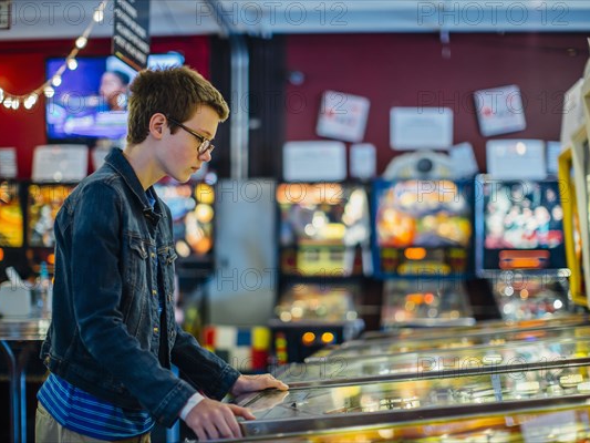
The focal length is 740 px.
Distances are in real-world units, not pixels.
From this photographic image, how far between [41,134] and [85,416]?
5.76 m

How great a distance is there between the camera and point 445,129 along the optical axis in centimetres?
664

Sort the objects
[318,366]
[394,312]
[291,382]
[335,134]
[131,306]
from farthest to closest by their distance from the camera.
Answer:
[335,134]
[394,312]
[318,366]
[291,382]
[131,306]

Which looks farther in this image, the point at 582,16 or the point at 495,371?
the point at 582,16

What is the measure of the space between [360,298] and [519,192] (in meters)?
1.52

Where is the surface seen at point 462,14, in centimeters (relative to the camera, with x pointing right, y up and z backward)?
(147, 182, -648)

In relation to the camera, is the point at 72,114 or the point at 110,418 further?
the point at 72,114

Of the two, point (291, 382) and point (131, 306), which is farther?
point (291, 382)

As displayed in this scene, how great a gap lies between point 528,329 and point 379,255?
2.48 metres

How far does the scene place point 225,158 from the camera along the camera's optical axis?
271 inches

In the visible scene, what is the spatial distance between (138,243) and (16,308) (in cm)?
236

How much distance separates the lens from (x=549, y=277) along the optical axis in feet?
18.5

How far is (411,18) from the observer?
6585 millimetres

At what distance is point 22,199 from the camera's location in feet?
19.8

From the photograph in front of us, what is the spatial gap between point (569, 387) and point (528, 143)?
499 cm

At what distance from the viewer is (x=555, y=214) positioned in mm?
5569

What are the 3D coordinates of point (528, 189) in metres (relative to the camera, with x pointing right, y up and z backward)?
(1.78, 0.24, -5.59)

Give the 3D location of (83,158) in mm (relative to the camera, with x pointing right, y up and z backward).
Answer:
(-1958, 579, -6858)

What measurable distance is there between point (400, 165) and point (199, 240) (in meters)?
1.76

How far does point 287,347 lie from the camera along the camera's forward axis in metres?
5.63

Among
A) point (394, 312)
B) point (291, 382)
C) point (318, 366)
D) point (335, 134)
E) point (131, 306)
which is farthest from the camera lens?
point (335, 134)

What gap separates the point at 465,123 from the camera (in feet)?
21.8

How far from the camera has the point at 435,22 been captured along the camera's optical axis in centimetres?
658
